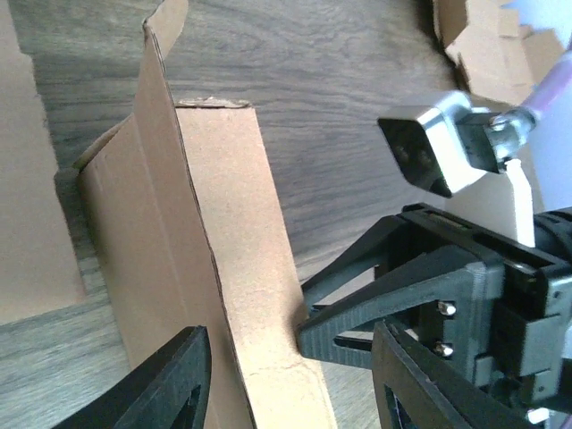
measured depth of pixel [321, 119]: 319 mm
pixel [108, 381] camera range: 188 mm
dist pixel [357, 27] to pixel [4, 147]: 344 mm
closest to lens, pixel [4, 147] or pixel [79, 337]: pixel [4, 147]
